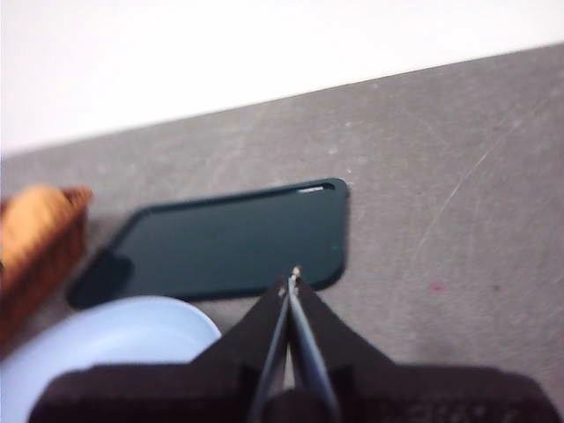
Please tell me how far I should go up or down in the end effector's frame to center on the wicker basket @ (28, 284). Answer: The gripper should go 12.2 cm down.
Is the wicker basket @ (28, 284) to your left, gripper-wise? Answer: Yes
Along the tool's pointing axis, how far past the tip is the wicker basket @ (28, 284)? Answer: 21.0 cm from the fingertips.
